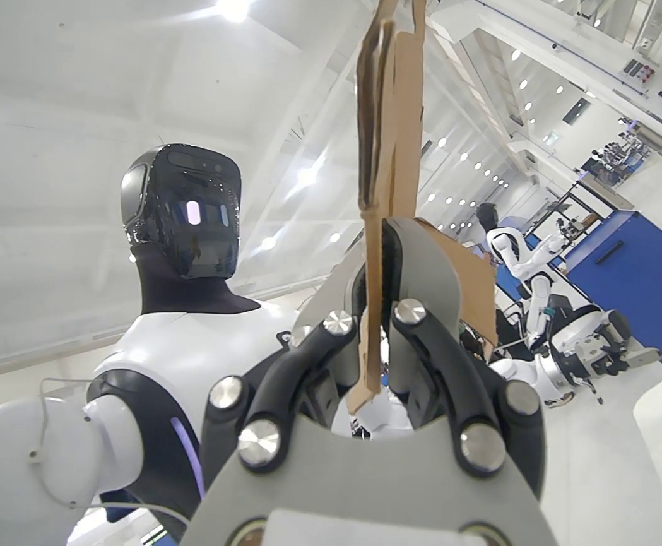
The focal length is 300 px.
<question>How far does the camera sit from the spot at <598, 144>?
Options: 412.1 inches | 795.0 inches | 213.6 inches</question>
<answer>213.6 inches</answer>
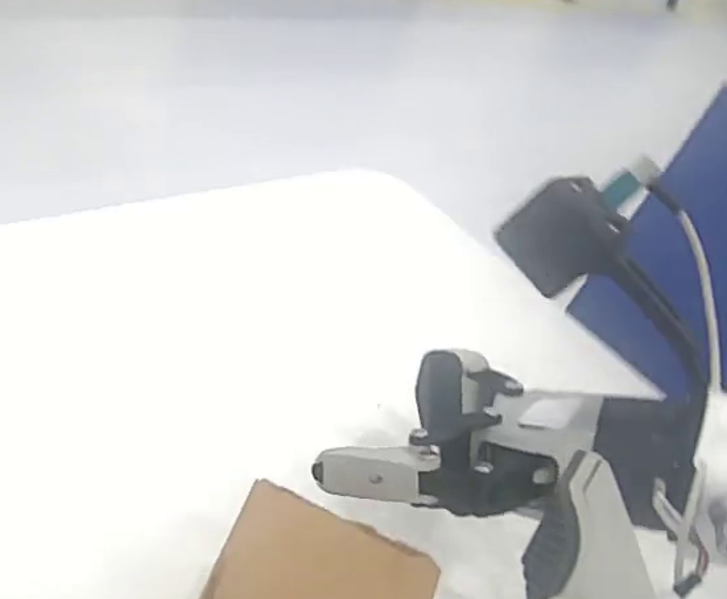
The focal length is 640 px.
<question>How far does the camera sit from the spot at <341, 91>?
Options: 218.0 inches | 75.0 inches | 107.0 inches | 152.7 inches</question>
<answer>107.0 inches</answer>
